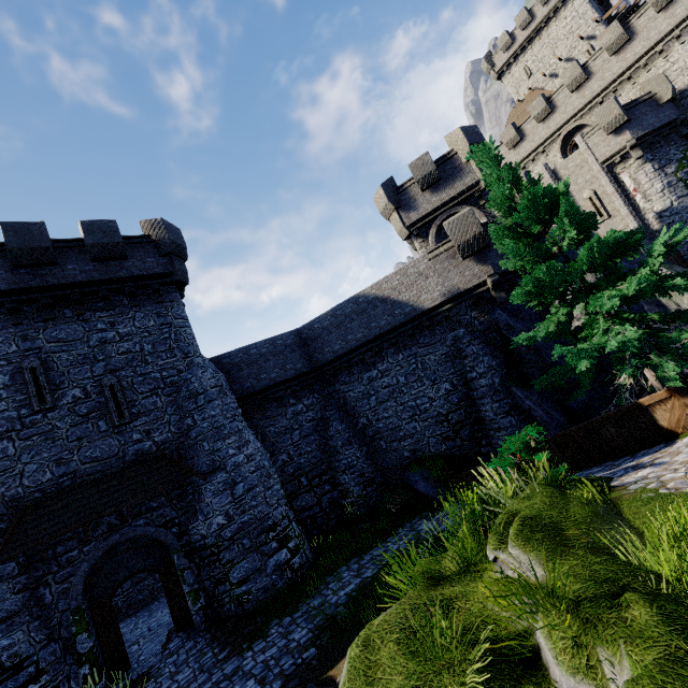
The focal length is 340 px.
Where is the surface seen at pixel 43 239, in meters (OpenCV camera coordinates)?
(-12.03, -4.20, 13.77)

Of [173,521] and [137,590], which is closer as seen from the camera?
[173,521]

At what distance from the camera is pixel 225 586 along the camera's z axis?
12914 mm

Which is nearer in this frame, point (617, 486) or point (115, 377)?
point (617, 486)

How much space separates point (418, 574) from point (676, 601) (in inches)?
106

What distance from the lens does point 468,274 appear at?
16141 millimetres

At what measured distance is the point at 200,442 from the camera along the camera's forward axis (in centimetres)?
1443

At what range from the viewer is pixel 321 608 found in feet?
34.4

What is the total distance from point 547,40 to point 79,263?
53.1 m

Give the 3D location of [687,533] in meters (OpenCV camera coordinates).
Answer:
(3.64, 2.01, 3.64)

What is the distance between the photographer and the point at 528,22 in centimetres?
3994

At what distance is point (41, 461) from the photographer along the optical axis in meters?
12.1

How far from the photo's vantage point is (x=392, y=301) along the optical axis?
17.6m

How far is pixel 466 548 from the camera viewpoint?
4867mm

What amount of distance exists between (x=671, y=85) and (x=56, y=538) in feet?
135

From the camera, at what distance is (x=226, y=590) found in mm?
12867

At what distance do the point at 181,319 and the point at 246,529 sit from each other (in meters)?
9.71

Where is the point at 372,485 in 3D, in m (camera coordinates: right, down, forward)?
(1.46, 7.24, 17.61)

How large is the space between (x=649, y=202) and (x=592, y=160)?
5.02 meters

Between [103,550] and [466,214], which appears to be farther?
[466,214]

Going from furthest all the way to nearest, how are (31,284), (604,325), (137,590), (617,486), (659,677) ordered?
1. (137,590)
2. (31,284)
3. (604,325)
4. (617,486)
5. (659,677)

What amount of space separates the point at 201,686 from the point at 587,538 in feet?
35.7

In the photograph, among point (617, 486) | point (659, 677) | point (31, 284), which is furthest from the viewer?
point (31, 284)
